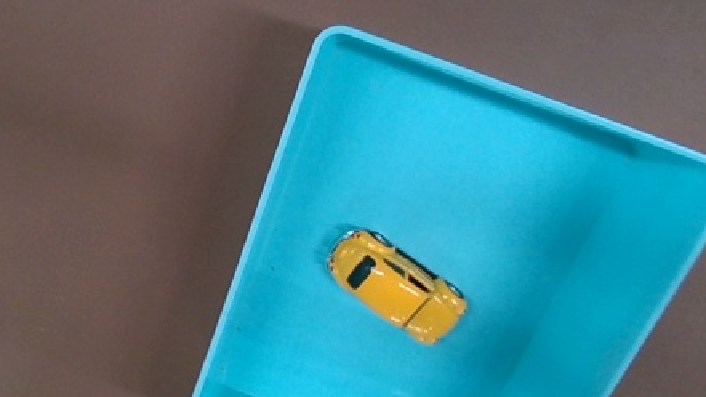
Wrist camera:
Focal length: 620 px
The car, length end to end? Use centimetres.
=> Approximately 10.6 cm.
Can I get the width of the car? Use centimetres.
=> Around 4.9 cm across.
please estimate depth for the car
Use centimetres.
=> Approximately 44.1 cm.
